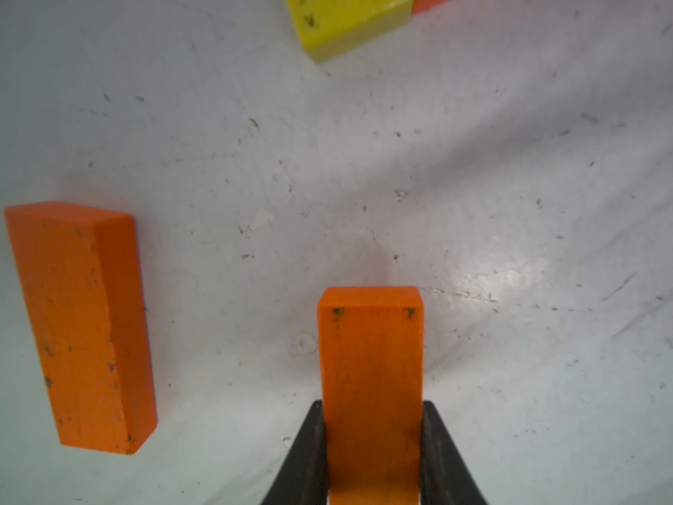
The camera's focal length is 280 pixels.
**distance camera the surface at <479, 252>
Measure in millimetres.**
90 mm from the camera.

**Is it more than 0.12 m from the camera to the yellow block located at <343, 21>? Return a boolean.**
False

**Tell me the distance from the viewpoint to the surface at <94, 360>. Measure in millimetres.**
Around 109 mm.

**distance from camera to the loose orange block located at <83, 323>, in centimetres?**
The loose orange block located at <83, 323> sits about 10.5 cm away.

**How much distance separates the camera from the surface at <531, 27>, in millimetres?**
About 71 mm.

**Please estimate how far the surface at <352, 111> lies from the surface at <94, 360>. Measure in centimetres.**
approx 11.7 cm

